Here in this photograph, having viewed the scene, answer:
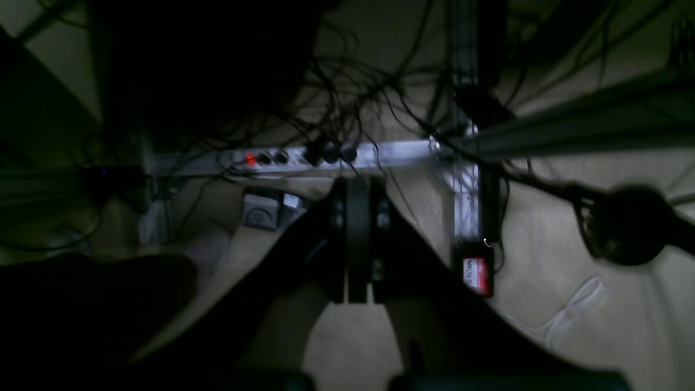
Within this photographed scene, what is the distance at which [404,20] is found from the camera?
1.280ft

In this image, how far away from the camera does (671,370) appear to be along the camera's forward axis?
0.403 metres

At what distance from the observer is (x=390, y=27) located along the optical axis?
15.49 inches

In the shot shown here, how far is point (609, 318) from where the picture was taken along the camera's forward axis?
1.334 ft

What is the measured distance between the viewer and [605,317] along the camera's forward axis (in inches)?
16.02
